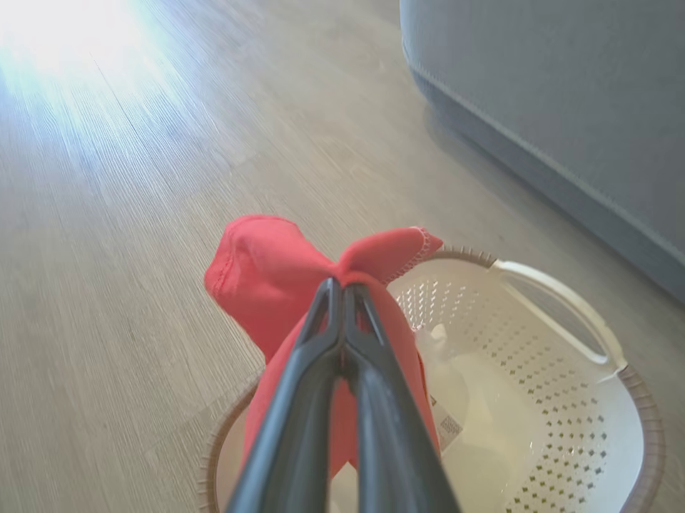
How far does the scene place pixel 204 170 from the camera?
621 mm

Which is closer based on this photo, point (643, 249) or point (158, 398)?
point (643, 249)

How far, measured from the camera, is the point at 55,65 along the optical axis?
88.1 cm

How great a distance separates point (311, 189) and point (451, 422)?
0.382 meters

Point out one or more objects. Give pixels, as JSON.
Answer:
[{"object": "bright red soft fabric garment", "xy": [263, 271]}]

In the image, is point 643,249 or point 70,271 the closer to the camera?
point 643,249

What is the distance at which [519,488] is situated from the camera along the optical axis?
0.316m

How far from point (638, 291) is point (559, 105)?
265 mm

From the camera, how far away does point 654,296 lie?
0.403m

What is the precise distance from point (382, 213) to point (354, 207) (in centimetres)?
4.3

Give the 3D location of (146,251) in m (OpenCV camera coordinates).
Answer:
(-0.312, -0.009, 0.560)

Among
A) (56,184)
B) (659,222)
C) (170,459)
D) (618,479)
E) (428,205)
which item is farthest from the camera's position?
(56,184)

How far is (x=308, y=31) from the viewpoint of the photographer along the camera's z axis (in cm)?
76.9

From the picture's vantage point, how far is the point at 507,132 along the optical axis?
382 mm

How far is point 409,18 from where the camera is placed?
1.359 feet

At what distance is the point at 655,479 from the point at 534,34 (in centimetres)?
34.7

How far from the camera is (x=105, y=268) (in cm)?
55.8

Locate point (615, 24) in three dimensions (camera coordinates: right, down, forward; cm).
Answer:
(20.1, -17.1, 23.6)
